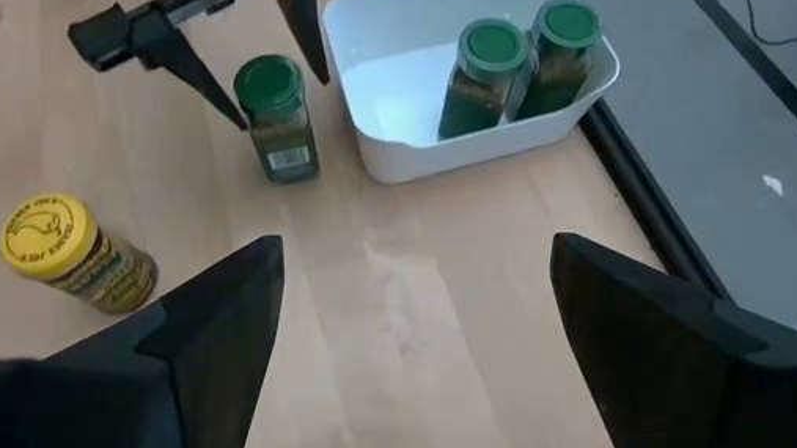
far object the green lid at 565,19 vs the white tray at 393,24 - The white tray.
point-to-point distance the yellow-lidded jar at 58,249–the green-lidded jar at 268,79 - 6in.
